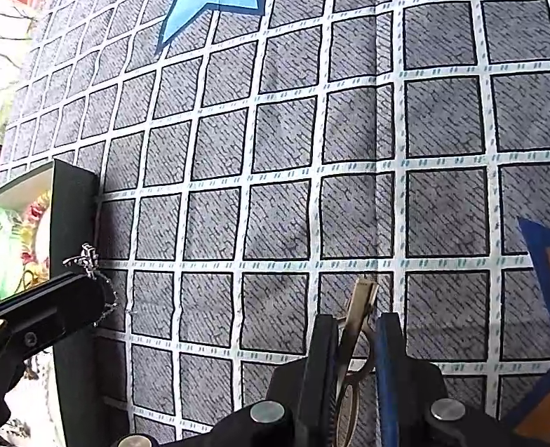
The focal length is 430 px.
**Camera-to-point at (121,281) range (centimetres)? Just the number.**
24.9

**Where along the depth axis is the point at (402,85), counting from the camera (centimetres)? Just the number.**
18.3

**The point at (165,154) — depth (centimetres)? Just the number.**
24.8

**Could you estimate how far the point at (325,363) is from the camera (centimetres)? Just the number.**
9.4

